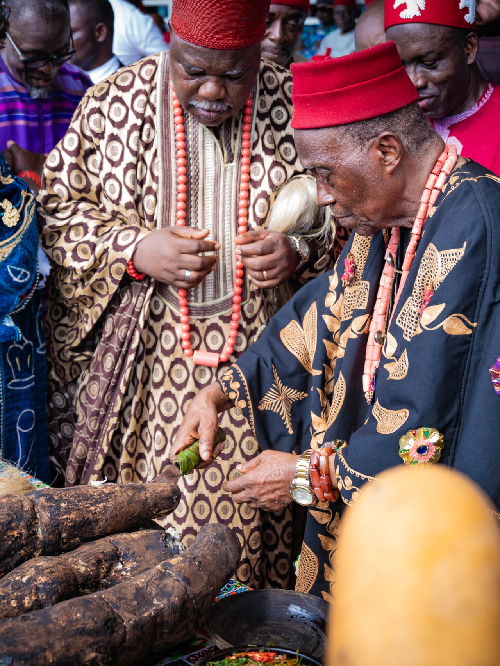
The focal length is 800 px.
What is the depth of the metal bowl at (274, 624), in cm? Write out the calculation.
Edge pixels: (209, 615), (326, 629)
Actual span ~ 23.8 cm
Apparent span = sqrt((326 - 209)**2 + (629 - 615)**2) = 118 px
Depth = focal length * actual span / apparent span = 800 * 23.8 / 118 = 161.4 cm
